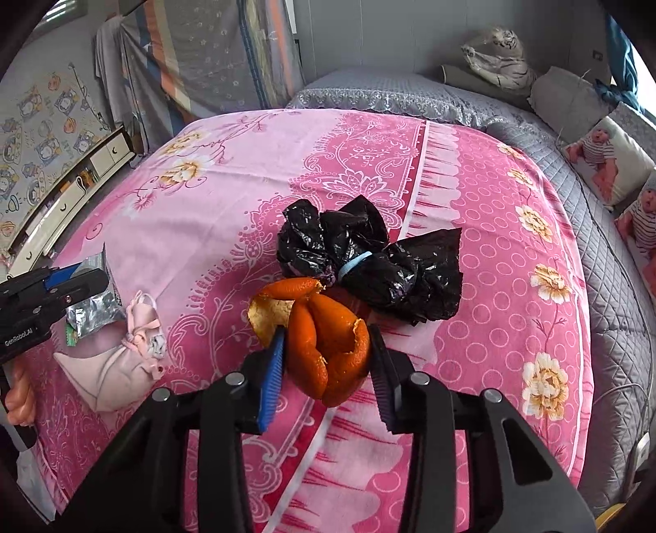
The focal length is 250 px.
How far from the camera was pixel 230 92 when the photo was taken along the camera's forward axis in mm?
1408

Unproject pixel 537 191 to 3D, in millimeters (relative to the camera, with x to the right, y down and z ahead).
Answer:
(270, -97, 229)

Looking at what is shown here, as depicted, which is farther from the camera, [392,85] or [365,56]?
[365,56]

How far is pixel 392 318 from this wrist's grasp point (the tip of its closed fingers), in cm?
4.9

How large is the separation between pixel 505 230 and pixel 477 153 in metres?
0.152

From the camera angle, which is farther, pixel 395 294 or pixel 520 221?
pixel 520 221

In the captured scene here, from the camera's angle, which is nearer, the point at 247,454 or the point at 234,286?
the point at 247,454

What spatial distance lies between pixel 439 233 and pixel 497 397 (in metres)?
0.130

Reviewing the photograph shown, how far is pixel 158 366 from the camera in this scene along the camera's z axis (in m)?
0.136

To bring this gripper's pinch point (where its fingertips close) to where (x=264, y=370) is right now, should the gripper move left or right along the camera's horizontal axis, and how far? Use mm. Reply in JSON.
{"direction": "left", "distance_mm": 24}

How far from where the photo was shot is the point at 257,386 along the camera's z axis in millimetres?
76

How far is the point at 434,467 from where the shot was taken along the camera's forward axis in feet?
0.136

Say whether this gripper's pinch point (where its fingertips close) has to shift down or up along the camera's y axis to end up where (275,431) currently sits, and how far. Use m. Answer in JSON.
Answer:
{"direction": "down", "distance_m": 0.056}

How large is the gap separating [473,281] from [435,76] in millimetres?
2032

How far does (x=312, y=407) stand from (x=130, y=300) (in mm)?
188

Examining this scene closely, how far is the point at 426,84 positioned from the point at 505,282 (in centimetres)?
156.4

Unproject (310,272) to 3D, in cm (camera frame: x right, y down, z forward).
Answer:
(-1.0, 0.3, 14.3)

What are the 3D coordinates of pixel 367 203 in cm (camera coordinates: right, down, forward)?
(2.9, -4.6, 18.0)

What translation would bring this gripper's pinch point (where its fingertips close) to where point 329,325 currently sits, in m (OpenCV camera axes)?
(0.000, -0.010, -0.018)

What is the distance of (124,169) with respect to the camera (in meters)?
1.889

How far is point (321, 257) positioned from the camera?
0.146 metres

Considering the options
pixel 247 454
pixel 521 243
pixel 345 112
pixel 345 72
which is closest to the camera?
pixel 247 454

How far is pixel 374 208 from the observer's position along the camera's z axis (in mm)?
179

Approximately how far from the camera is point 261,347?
151 millimetres

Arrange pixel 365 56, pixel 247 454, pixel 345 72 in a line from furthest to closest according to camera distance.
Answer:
pixel 365 56
pixel 345 72
pixel 247 454

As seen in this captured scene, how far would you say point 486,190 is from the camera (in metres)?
0.222

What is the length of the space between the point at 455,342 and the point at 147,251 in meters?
0.286
